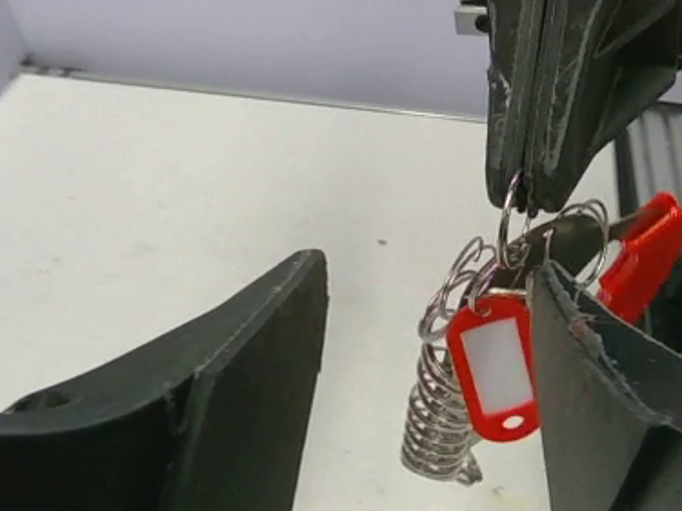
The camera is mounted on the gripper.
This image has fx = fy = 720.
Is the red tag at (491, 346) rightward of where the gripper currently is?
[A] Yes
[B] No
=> A
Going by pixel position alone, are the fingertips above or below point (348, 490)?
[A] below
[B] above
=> B
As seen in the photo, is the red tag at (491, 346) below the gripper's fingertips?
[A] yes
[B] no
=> A
